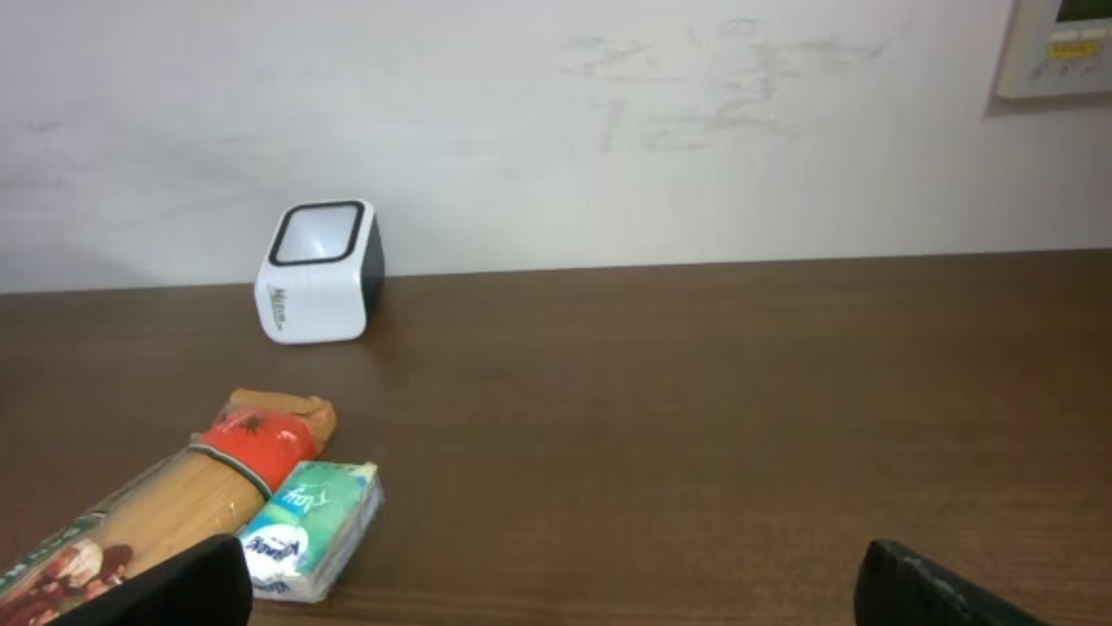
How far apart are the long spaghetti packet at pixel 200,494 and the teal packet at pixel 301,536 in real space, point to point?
2.8 inches
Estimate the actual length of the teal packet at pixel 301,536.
3.0 inches
